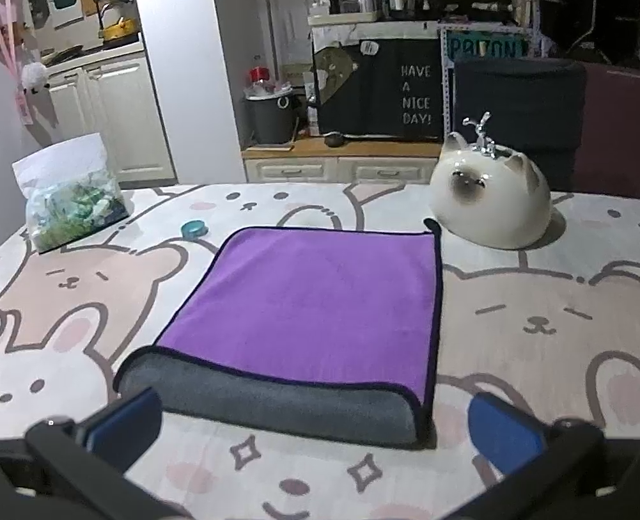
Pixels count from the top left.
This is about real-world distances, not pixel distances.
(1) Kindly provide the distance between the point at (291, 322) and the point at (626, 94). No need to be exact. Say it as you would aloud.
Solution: six feet
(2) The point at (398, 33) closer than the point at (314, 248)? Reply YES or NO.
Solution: NO
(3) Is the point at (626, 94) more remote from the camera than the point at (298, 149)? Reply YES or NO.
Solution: NO
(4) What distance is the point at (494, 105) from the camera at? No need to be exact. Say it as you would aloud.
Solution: four feet
